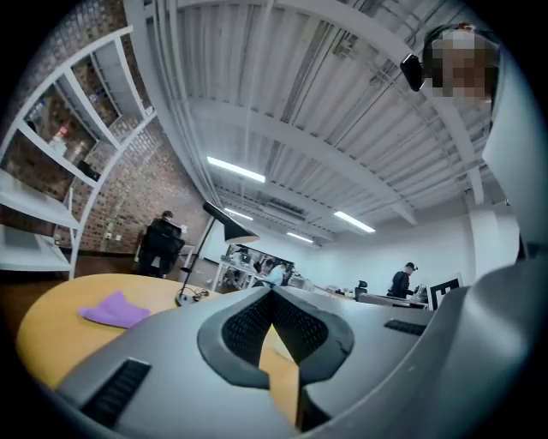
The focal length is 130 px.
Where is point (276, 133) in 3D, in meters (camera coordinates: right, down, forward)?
(0.026, -1.386, 1.886)

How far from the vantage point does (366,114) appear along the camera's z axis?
1298 millimetres

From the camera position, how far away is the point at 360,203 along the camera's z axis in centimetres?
308.3

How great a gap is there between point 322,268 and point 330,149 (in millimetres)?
5227

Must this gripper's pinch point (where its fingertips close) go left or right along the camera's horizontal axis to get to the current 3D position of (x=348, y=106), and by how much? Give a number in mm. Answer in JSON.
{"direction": "right", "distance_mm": 998}

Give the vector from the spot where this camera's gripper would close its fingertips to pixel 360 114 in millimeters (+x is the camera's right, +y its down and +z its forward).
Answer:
(1169, -1516, 1231)

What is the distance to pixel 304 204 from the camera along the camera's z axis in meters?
3.728

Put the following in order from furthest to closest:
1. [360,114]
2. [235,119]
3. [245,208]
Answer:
[245,208]
[235,119]
[360,114]

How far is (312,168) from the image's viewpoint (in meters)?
2.708

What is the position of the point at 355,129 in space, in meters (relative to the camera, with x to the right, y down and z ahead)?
(1.213, -1.368, 1.564)

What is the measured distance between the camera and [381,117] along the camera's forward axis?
1227 mm

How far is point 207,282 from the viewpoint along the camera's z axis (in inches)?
107.08

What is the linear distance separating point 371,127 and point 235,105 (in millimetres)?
2190

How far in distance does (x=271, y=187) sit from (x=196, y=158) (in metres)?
2.290

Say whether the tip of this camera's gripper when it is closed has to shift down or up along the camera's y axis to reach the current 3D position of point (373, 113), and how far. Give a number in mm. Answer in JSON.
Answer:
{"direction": "up", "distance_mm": 1496}

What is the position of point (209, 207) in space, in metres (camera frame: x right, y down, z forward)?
(-0.309, -0.054, 0.576)

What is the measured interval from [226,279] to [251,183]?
3044 mm

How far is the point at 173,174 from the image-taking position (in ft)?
8.597

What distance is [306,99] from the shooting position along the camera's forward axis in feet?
4.759

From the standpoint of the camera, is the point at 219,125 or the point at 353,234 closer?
the point at 219,125

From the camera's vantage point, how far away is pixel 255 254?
5918 millimetres

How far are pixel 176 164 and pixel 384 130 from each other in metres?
4.158

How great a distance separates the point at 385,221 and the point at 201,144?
17.900ft

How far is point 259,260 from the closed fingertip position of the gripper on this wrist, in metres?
6.102

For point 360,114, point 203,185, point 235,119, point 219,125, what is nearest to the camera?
point 360,114

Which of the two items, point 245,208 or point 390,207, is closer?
point 390,207

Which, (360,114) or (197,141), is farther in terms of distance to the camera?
(197,141)
